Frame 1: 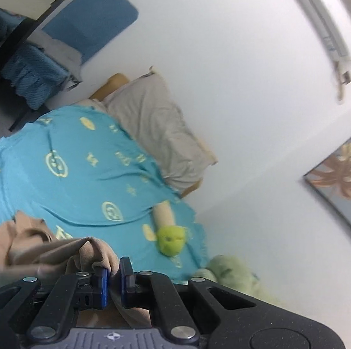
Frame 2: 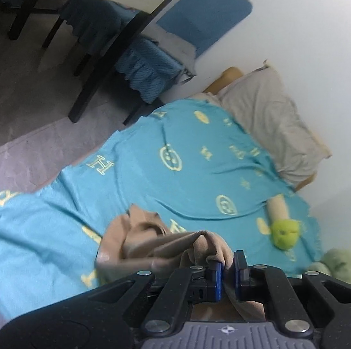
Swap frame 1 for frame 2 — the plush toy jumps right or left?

right

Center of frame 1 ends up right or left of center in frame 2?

right

